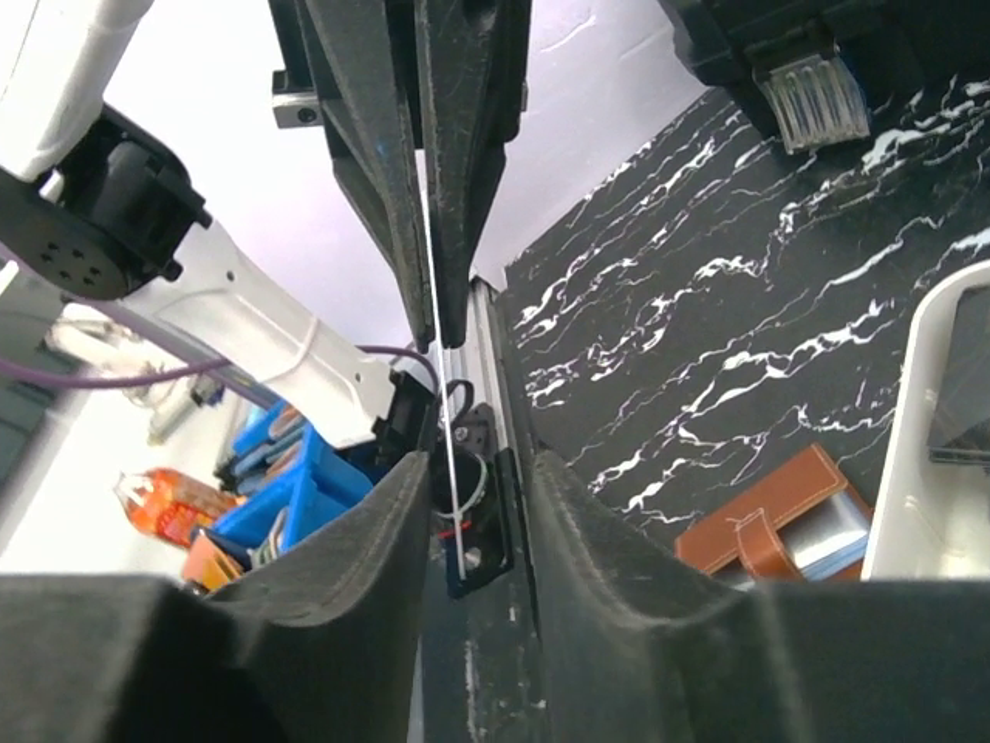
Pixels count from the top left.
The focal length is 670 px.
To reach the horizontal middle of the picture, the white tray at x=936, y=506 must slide left.
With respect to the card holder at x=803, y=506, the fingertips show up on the left side of the frame.
